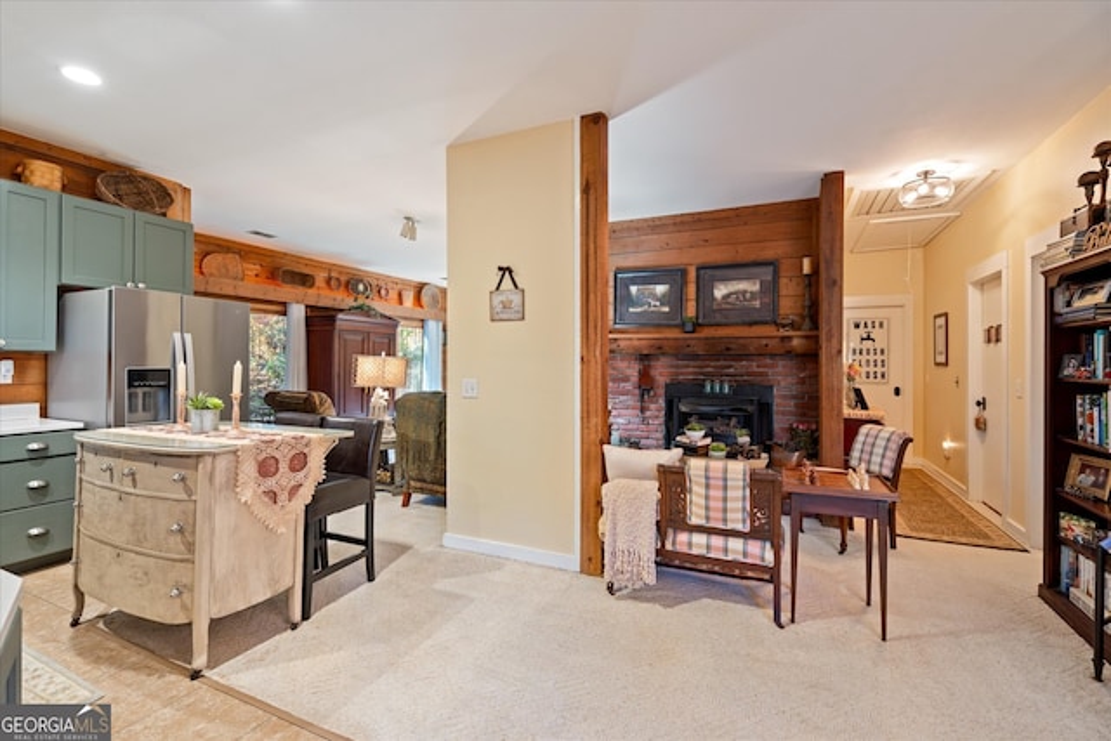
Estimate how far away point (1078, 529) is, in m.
2.545
